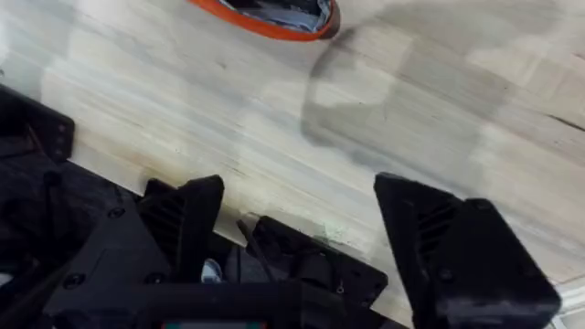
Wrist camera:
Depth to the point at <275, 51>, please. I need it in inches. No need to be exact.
About 15 in from the camera.
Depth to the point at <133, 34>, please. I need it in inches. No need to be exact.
About 16 in from the camera.
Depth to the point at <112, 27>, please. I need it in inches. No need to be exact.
About 16 in from the camera.
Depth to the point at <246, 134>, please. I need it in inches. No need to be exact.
About 17 in from the camera.
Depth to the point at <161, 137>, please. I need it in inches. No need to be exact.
About 18 in from the camera.
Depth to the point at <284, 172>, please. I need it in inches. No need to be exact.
About 17 in from the camera.
